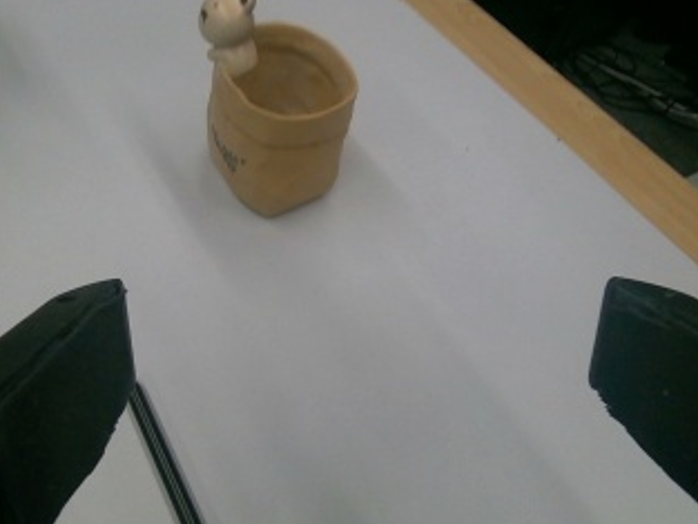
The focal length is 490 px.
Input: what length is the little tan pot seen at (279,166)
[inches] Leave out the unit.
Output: 4.1
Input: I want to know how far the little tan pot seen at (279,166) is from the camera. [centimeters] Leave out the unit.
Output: 25.5
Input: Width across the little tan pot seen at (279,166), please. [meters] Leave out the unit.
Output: 0.072
